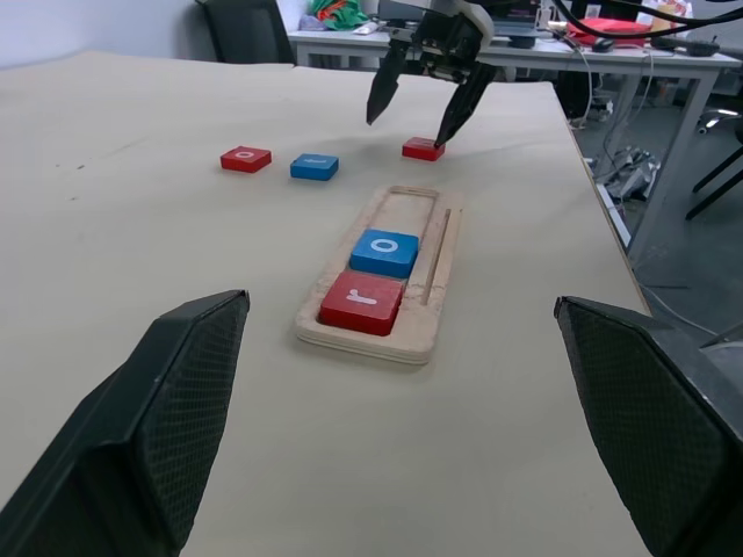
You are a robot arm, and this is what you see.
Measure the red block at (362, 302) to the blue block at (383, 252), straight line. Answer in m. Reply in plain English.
A string stretched from the red block at (362, 302) to the blue block at (383, 252) would measure 0.043 metres.
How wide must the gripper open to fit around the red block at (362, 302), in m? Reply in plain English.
The span of the red block at (362, 302) from edge to edge is 0.031 metres.
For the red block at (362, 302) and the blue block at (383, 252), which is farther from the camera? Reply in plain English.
Of the red block at (362, 302) and the blue block at (383, 252), the one with the larger depth is the blue block.
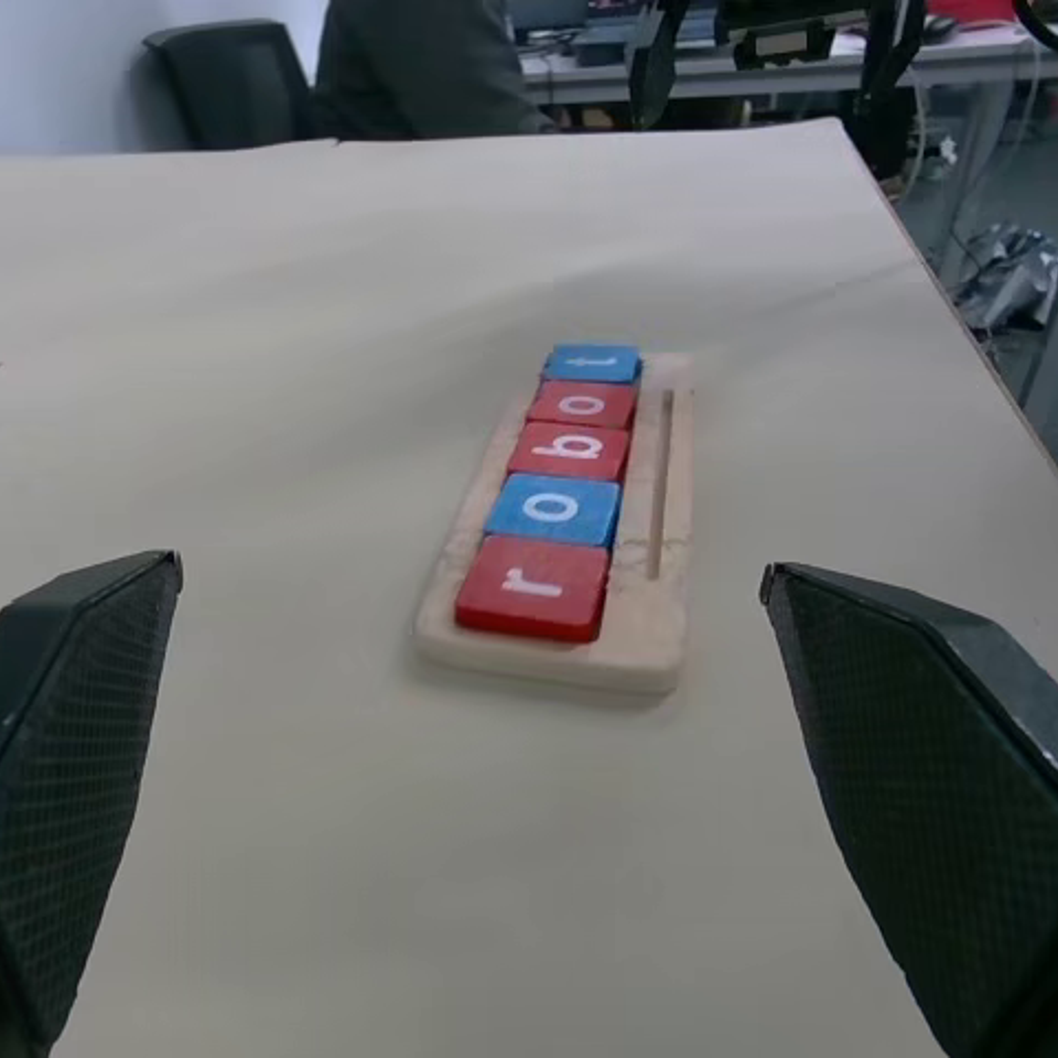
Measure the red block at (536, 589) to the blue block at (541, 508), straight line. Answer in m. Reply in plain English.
A string stretched from the red block at (536, 589) to the blue block at (541, 508) would measure 0.035 metres.
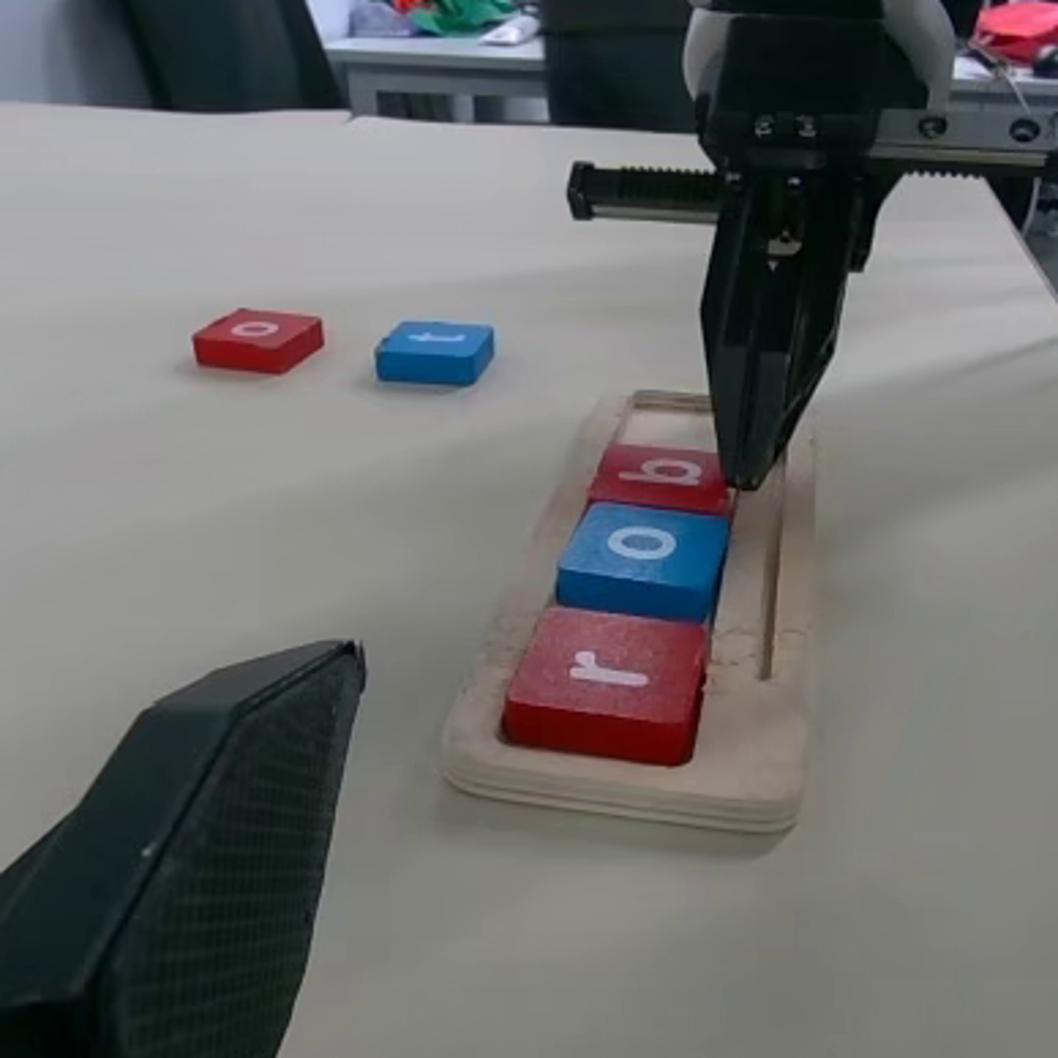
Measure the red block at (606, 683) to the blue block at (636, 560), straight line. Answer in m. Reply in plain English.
A string stretched from the red block at (606, 683) to the blue block at (636, 560) would measure 0.040 metres.
